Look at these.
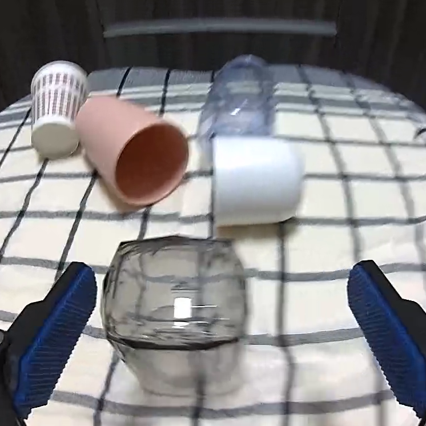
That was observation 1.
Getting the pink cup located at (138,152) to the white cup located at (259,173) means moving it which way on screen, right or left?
Right
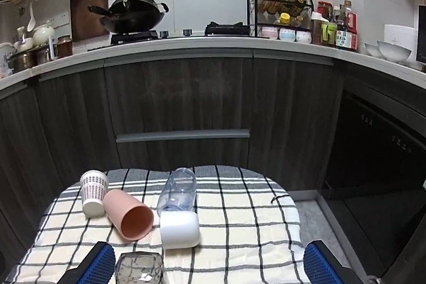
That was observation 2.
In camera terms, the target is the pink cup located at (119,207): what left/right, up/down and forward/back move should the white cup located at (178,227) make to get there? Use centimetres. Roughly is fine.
12 centimetres to the left, 3 centimetres up and 3 centimetres forward
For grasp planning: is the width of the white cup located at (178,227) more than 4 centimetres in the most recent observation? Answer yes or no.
Yes
